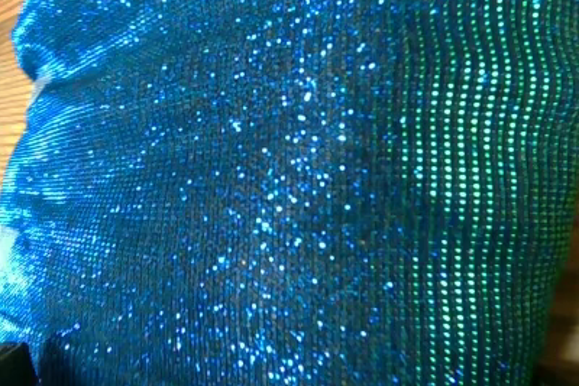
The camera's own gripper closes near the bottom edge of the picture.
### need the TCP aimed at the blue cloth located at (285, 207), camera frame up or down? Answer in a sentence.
For the jaws to point directly at the blue cloth, the camera frame direction is up.

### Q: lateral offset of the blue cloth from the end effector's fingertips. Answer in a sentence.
The TCP must translate sideways to align with the blue cloth, by 0.006 m to the right.

